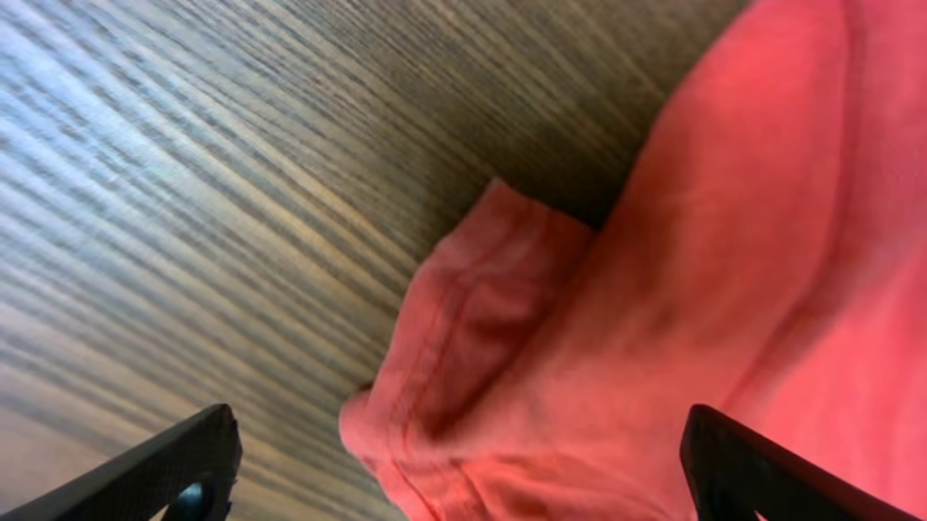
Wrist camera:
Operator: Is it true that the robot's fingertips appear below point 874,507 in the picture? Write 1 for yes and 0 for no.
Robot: 0
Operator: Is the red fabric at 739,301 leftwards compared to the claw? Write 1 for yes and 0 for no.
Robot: 0
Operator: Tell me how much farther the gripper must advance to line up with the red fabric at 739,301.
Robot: roughly 1.7 in
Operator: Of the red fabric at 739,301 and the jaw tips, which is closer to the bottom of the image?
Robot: the jaw tips
